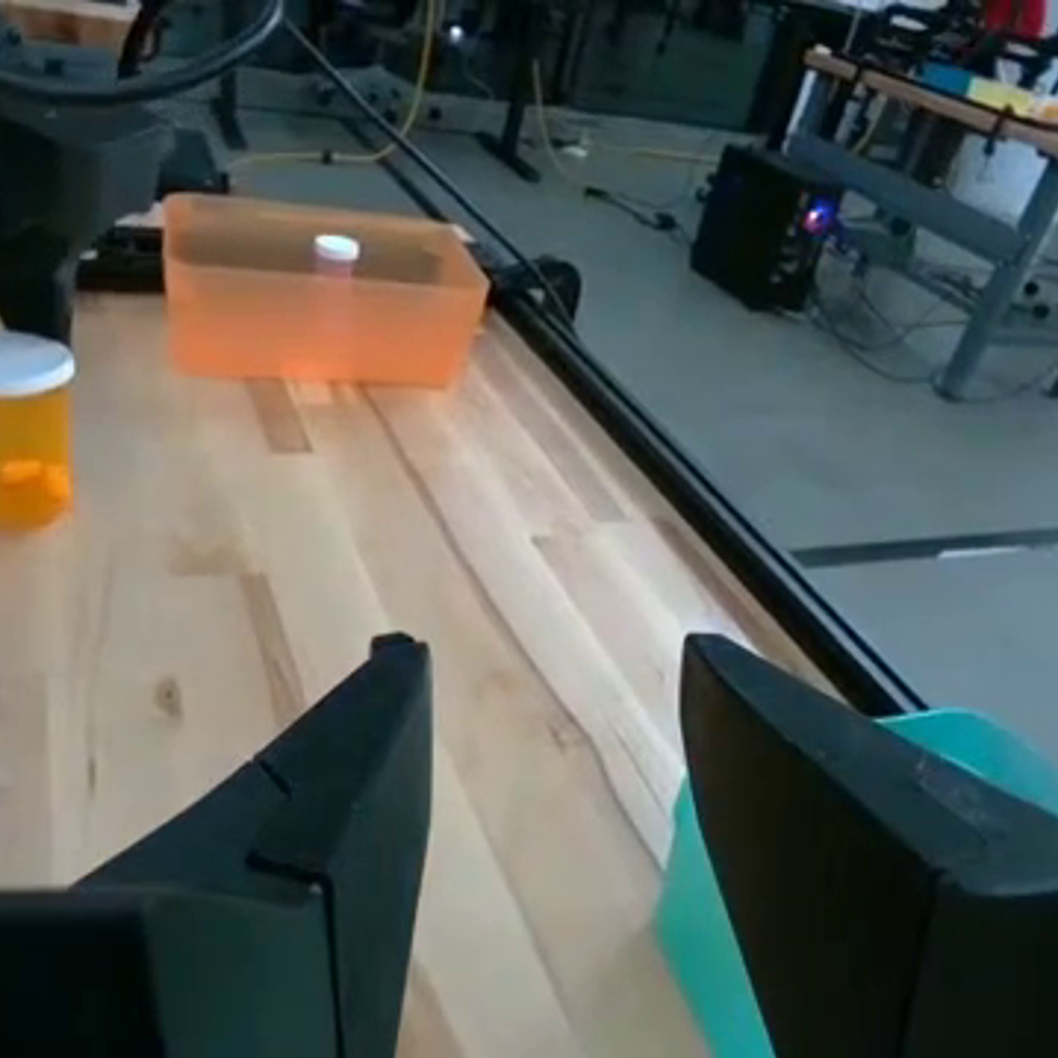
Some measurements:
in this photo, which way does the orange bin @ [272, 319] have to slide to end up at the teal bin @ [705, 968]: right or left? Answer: Right.
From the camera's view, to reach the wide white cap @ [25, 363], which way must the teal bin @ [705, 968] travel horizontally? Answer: Left.
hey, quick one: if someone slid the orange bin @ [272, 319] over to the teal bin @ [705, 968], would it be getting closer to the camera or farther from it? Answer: Closer.
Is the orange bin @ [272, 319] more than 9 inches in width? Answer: No.
